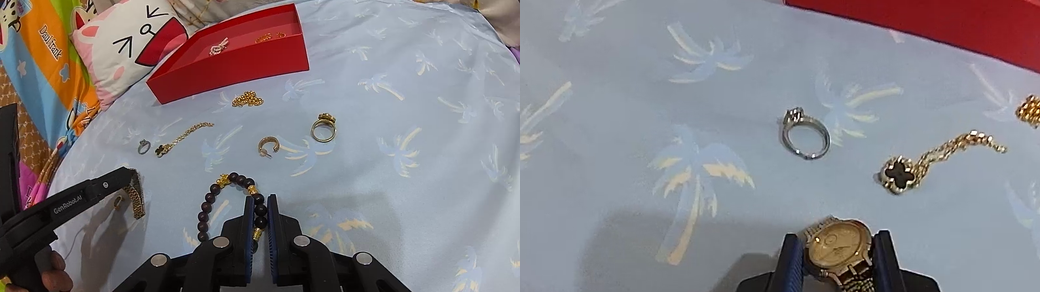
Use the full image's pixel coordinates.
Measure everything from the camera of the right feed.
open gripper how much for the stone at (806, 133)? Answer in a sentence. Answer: Width-wise, the stone at (806, 133) comes in at 2.5cm.
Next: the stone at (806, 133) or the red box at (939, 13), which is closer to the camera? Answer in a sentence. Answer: In the depth comparison of the stone at (806, 133) and the red box at (939, 13), the closer one is the stone.
